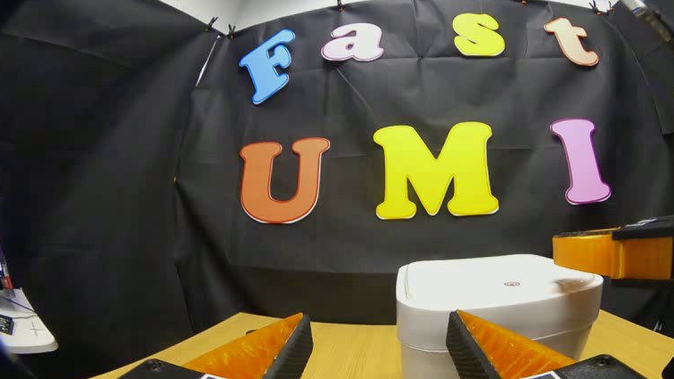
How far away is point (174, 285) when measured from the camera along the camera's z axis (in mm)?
779

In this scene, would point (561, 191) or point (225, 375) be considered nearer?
point (225, 375)

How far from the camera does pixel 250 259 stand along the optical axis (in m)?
0.81

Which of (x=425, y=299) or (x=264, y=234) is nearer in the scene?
(x=425, y=299)

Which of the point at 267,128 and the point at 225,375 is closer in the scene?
the point at 225,375

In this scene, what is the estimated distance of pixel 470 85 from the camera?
741mm

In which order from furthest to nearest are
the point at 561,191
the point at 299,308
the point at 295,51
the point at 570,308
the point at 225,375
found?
the point at 295,51 > the point at 299,308 > the point at 561,191 > the point at 570,308 > the point at 225,375

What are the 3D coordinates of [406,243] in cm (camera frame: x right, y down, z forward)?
(17.9, 16.2, 71.7)

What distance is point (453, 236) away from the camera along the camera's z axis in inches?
27.26

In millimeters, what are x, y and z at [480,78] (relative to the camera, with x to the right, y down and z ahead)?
(423, -399, 733)

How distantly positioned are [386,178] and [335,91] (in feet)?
1.19

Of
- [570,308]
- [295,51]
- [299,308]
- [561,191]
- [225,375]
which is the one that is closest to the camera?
[225,375]

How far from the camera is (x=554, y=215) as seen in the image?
602 mm

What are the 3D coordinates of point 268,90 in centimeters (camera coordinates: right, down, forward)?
(-24.9, -39.0, 92.6)

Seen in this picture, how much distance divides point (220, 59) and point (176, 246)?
823 millimetres

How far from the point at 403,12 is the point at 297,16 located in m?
0.43

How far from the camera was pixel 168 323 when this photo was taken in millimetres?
707

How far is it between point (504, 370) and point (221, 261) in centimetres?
89.4

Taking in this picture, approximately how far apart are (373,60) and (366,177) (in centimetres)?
45.1

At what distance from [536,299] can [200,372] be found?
8.17 inches

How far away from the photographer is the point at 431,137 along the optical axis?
2.451 feet

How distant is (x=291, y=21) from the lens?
96.7 centimetres

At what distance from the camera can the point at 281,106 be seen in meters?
0.89
